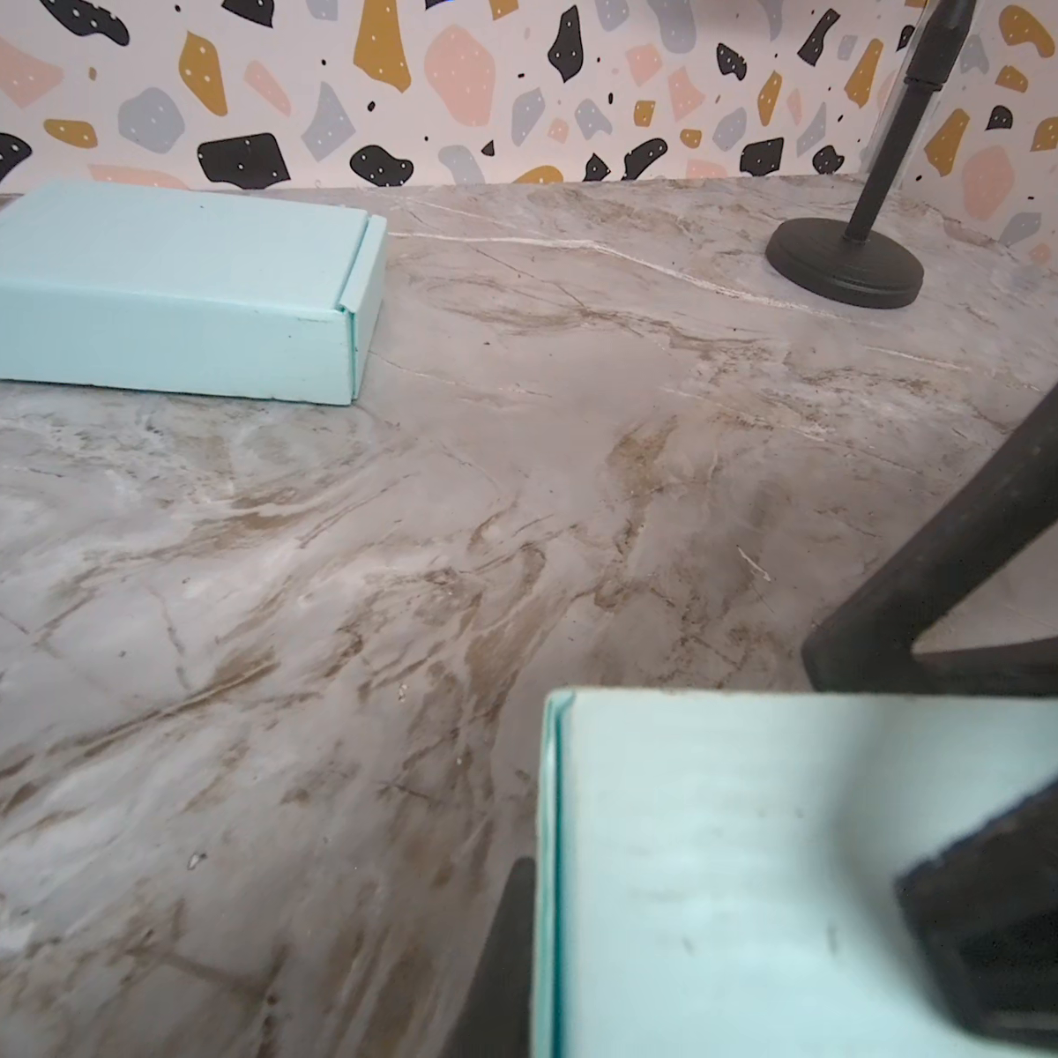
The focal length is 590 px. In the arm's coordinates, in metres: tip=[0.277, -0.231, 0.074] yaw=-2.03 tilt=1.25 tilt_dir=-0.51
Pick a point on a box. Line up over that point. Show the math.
Box: pixel (108, 284)
Going straight down, the gripper lands at: (553, 901)
Gap right in the picture ≈ -0.172 m
Gap up in the picture ≈ 0.205 m
Picture right, in the arm's axes = (cos(yaw), sin(yaw)) = (cos(-2.03), sin(-2.03)) = (-0.443, -0.896)
Picture up, in the arm's axes = (-sin(yaw), cos(yaw)) = (0.896, -0.443)
Move = gap right * picture right + gap up * picture up = -0.172 * (-0.443, -0.896) + 0.205 * (0.896, -0.443) = (0.260, 0.063) m
Target = tip + move = (0.277, -0.231) + (0.260, 0.063) = (0.537, -0.168) m
Length of the move = sqrt(0.260^2 + 0.063^2) = 0.268 m
Lined up already (within 0.02 m)? 0.268 >= 0.02, so no
